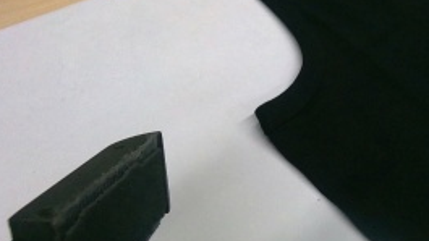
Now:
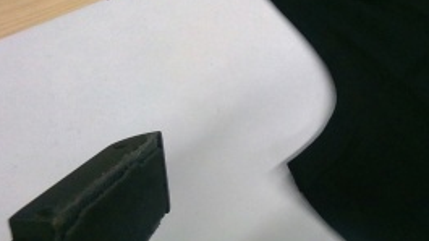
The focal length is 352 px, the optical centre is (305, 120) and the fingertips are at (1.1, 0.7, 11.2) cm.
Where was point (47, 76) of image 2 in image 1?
[57, 50]
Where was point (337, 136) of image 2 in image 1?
[301, 92]
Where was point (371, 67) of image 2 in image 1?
[335, 39]
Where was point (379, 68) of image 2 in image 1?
[343, 40]
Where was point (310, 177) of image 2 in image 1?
[275, 122]
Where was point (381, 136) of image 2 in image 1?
[340, 92]
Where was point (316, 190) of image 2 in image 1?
[280, 133]
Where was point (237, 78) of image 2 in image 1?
[217, 49]
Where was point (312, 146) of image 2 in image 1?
[279, 99]
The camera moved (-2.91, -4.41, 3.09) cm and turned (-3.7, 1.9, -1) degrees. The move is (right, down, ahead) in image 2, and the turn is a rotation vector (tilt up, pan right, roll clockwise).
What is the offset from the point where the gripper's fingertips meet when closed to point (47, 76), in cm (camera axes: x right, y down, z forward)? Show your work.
Match in image 1: (57, 50)
Lens distortion: small
With the camera's turn undone = (57, 50) rotated by (3.7, -1.9, 1) degrees = (36, 19)
Shift in y = 19 − 76 = -57 px
Pixels from centre = 19 − 120 = -101 px
Depth = (focal length × move down − pixels from centre × move ahead) ÷ shift = (352 × (-4.41) − (-101) × 3.09) ÷ (-57) = (-1552.32 − (-312.09)) ÷ (-57) = -1240.23 ÷ (-57) = 21.8 cm
Right of the camera ≈ -16.2 cm
Down from the camera ≈ -2.7 cm
From the fingertips = (right, down, depth) − fingertips = (-16.2, -2.7, 21.8) − (1.1, 0.7, 11.2) = (-17.3, -3.4, 10.6) cm
Would closing now pinch that exact spot? no
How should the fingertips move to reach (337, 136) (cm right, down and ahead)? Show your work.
Match in image 1: (301, 92)
Lens distortion: small
With the camera's turn undone = (301, 92) rotated by (3.7, -1.9, 1) degrees = (290, 69)
Shift in y = 69 − 136 = -67 px
Pixels from centre = 69 − 120 = -51 px
Depth = (focal length × move down − pixels from centre × move ahead) ÷ shift = (352 × (-4.41) − (-51) × 3.09) ÷ (-67) = (-1552.32 − (-157.59)) ÷ (-67) = -1394.73 ÷ (-67) = 20.8 cm
Right of the camera = (x − centre x) × depth ÷ focal length = (337 − 305) × 20.8 ÷ 352 = 1.9 cm
Down from the camera = (y − centre y) × depth ÷ focal length = (136 − 120) × 20.8 ÷ 352 = 0.9 cm
From the fingertips = (right, down, depth) − fingertips = (1.9, 0.9, 20.8) − (1.1, 0.7, 11.2) = (0.8, 0.2, 9.6) cm
Would closing now pinch that exact spot? no
